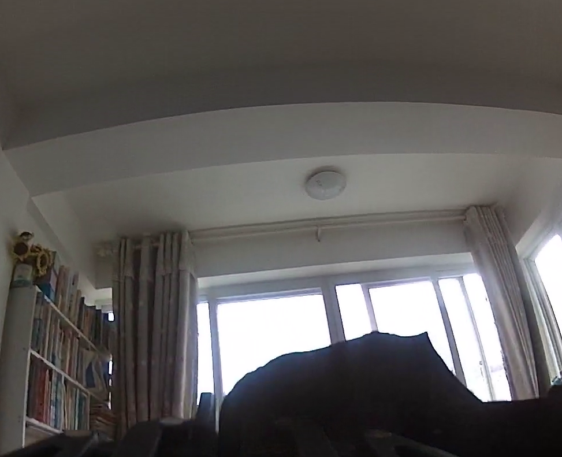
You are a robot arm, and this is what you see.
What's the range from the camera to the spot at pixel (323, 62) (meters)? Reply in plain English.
Roughly 1.91 m.
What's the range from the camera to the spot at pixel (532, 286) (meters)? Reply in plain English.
Roughly 2.77 m.
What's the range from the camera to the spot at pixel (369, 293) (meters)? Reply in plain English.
Roughly 2.92 m.
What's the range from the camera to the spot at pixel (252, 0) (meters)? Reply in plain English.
Roughly 1.60 m.
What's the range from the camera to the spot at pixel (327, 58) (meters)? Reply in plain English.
Roughly 1.90 m.
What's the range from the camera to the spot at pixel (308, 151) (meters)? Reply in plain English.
Roughly 2.00 m.
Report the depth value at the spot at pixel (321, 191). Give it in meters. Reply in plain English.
Maybe 2.66 m.
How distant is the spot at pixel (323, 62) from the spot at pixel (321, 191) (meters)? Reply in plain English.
I'd say 0.93 m.
